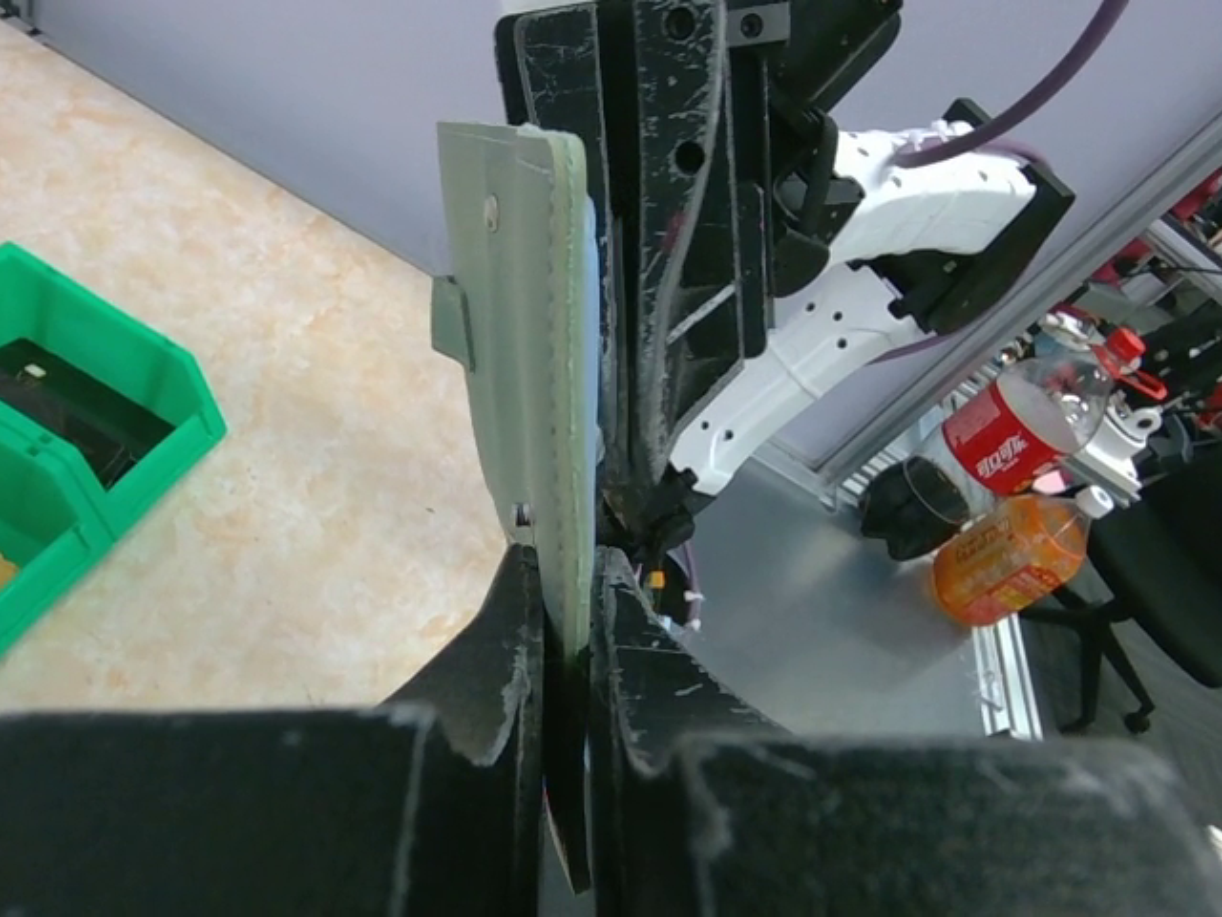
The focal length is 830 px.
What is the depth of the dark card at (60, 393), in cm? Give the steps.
True size ≈ 12.3 cm
Endpoints: (1, 346), (140, 457)
Size in pixels = √((140 - 1)² + (457 - 346)²) = 178 px
Distance = focal length × true size / size in pixels = 830 × 12.3 / 178 = 57.4 cm
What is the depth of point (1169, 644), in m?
2.098
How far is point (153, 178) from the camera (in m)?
0.762
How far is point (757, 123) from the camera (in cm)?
23.8
